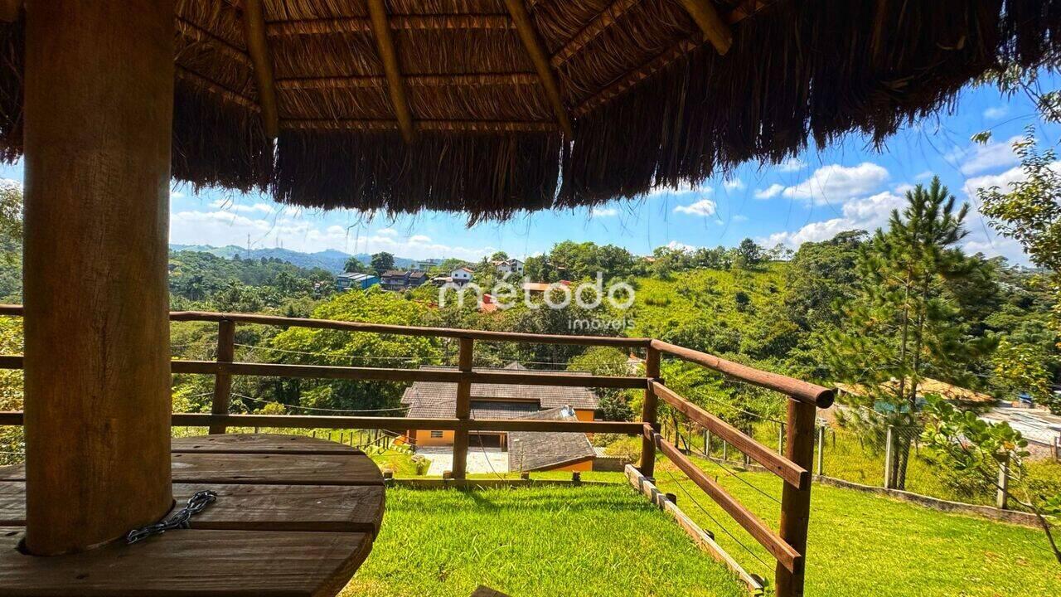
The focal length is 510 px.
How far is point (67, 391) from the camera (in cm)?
94.8
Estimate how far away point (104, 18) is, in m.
0.974
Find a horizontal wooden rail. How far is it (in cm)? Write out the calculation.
Pixel: (404, 373)
Edge pixels: (0, 357), (642, 384)
Apparent size = sqrt((642 - 0)^2 + (384 - 357)^2) = 643 px
Physical size: about 332.9 cm
Distance = focal length * physical size / apparent size = 510 * 332.9 / 643 = 264.0 cm
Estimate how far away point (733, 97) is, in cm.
156.2
